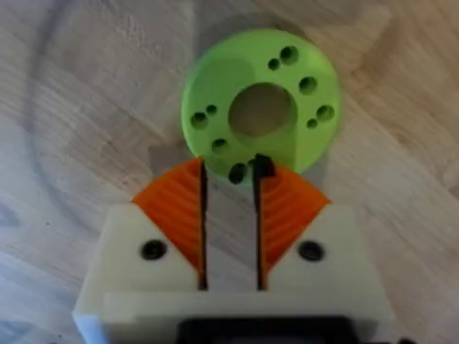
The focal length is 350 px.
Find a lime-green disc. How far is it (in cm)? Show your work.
Location: (263, 56)
Opposite edges: (181, 119), (339, 89)
Span in the image = √((339 − 181)² + (119 − 89)²) = 161 px
Physical span ≈ 9.0 cm
Depth = focal length × physical span ÷ span in the image = 350 × 9.0 ÷ 161 = 19.6 cm
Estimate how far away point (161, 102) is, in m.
0.213
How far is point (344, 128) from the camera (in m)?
0.229
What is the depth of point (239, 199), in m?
0.241
